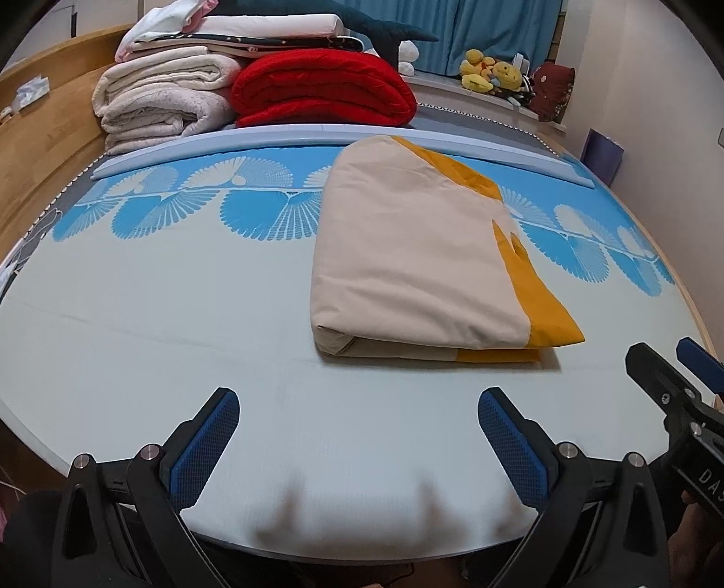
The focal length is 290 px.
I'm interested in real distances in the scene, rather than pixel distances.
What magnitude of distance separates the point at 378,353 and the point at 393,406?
0.06m

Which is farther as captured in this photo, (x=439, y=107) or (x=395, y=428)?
(x=439, y=107)

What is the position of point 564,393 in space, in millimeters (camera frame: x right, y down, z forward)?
(252, 120, 275)

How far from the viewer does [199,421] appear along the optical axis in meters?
0.08

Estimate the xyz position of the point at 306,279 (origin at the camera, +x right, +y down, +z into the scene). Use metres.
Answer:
(-0.069, -0.018, 0.353)

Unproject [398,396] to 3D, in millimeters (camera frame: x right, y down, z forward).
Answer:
(36, 99, 267)

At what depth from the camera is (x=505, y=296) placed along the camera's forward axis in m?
0.28

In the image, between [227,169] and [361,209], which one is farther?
[227,169]

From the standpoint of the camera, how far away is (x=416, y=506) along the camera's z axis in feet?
0.65

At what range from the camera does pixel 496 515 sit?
187 mm

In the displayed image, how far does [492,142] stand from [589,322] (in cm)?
84.6

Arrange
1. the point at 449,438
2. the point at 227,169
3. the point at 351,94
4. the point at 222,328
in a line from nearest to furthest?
1. the point at 449,438
2. the point at 222,328
3. the point at 227,169
4. the point at 351,94

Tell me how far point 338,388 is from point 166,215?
46.0 cm

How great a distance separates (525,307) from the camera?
0.901 feet

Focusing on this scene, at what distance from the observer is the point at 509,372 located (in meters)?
0.29

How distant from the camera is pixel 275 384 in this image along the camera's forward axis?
0.860ft

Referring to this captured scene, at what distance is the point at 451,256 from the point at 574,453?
0.882 feet

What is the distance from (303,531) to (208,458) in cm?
17.1

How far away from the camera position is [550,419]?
0.25m

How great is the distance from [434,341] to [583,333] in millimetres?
293

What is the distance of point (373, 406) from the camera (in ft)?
0.84

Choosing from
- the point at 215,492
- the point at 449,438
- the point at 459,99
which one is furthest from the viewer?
the point at 459,99
